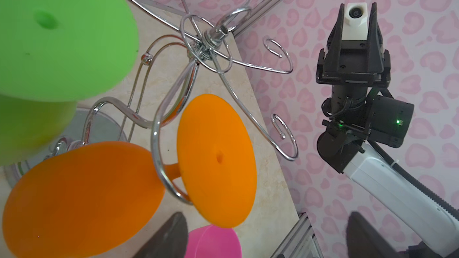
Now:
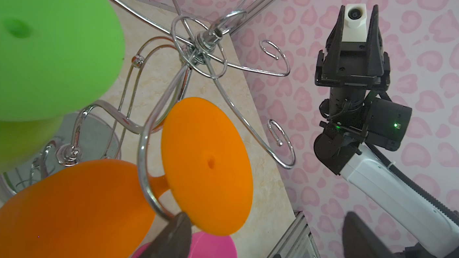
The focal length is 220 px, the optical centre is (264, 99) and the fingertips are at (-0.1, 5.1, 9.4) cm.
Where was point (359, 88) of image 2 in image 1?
[360, 85]
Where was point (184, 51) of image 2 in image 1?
[192, 47]
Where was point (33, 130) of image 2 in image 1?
[50, 120]
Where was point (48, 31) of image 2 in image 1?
[72, 23]
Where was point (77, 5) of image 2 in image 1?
[98, 0]
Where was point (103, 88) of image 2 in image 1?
[118, 77]
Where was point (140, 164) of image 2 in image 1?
[154, 147]
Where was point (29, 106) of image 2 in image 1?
[57, 89]
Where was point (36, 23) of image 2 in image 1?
[61, 16]
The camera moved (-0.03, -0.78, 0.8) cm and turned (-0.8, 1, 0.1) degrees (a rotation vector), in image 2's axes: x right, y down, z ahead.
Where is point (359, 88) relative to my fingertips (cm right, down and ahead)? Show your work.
Same point in image 1: (360, 85)
Lens distortion: small
Corrected for the turn = (360, 85) rotated by (0.8, -1, -0.1) degrees = (356, 82)
Disparity in y = 82 - 88 = -6 px, too small to triangulate
Estimated depth ≈ 31.5 cm
Right of the camera = (x - centre x) × depth / focal length = (359 - 264) × 31.5 / 220 = 13.6 cm
Down from the camera = (y - centre y) × depth / focal length = (88 - 99) × 31.5 / 220 = -1.6 cm
From the fingertips = (right, down, depth) - fingertips = (13.6, -1.6, 31.5) - (-0.1, 5.1, 9.4) = (13.7, -6.7, 22.1) cm
Between the fingers? no
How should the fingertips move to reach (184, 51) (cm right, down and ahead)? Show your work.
Same point in image 1: (192, 47)
Lens distortion: small
Corrected for the turn = (192, 47) rotated by (0.8, -1, -0.1) degrees = (187, 44)
Disparity in y = 44 - 51 = -7 px, too small to triangulate
Estimated depth ≈ 18.3 cm
Right of the camera ≈ -6.7 cm
Down from the camera ≈ -3.8 cm
From the fingertips = (right, down, depth) - fingertips = (-6.7, -3.8, 18.3) - (-0.1, 5.1, 9.4) = (-6.6, -8.9, 8.9) cm
Between the fingers? no
